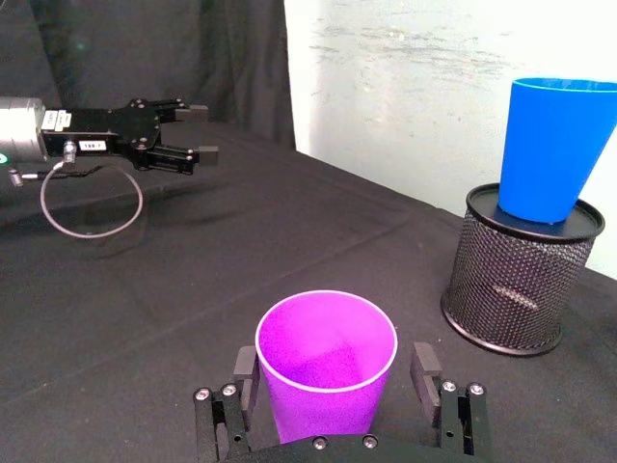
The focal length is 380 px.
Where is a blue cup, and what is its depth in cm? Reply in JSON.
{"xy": [562, 120], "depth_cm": 20.6}
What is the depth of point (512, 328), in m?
0.259
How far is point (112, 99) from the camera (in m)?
0.790
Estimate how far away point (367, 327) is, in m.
0.193
